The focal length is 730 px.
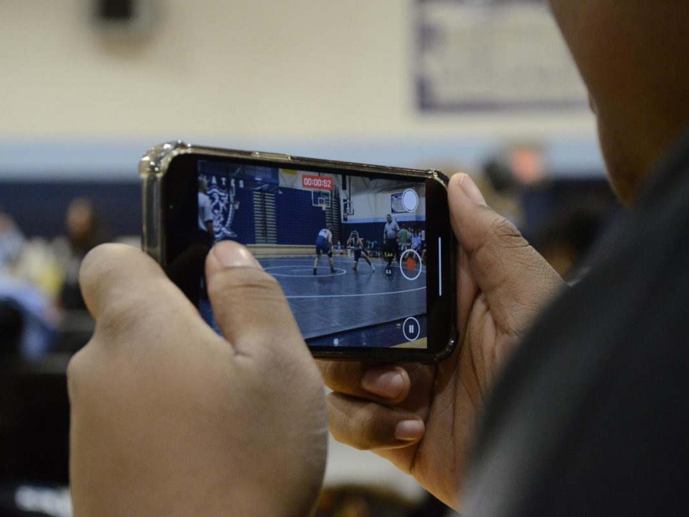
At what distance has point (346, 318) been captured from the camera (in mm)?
774

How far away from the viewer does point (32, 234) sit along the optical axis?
627 cm

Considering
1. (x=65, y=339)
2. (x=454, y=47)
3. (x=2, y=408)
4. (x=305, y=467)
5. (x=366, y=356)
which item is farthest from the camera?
(x=454, y=47)

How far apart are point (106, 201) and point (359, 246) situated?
229 inches

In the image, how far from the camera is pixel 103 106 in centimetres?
623

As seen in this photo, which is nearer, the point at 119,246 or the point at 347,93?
the point at 119,246

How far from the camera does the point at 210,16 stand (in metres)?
6.12

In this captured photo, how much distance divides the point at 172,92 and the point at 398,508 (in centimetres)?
511

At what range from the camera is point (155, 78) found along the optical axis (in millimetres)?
6173

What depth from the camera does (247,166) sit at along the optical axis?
2.31 ft

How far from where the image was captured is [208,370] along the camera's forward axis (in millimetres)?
469

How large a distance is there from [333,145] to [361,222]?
5405mm

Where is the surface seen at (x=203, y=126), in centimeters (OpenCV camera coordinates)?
(-119, -112, 618)

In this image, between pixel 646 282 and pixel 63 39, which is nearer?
pixel 646 282

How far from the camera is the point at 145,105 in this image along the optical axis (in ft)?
20.3

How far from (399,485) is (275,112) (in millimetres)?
4760

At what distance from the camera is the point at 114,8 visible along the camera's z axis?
6.03m

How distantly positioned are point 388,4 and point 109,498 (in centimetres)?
602

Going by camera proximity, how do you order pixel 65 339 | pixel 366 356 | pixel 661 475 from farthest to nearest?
1. pixel 65 339
2. pixel 366 356
3. pixel 661 475

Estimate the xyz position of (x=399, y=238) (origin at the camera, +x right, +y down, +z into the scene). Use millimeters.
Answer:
(63, -22, 836)

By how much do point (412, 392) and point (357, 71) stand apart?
18.0ft

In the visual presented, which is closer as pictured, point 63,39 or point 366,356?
point 366,356

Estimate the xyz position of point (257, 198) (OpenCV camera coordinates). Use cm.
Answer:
(-8, -6, 71)
